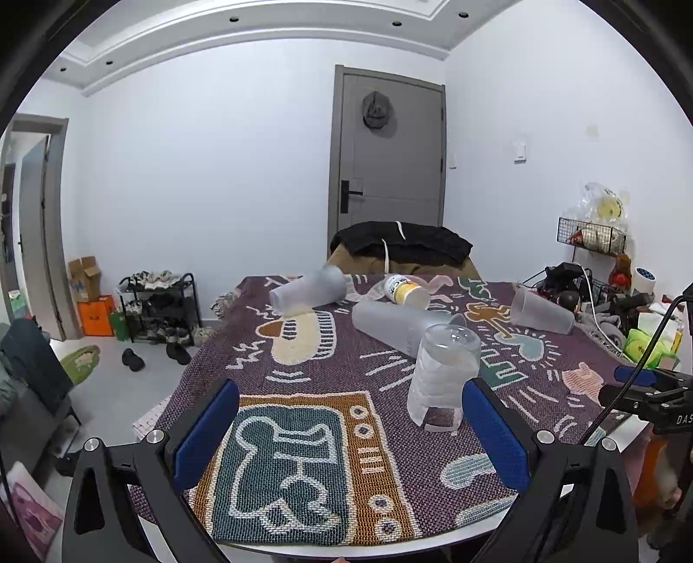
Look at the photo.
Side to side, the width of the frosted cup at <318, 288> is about 6.7 centimetres.
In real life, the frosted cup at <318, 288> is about 16.2 centimetres long.
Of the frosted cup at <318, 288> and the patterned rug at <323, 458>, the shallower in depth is the patterned rug.
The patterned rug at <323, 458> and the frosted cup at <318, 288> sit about 37.7 centimetres from each other.
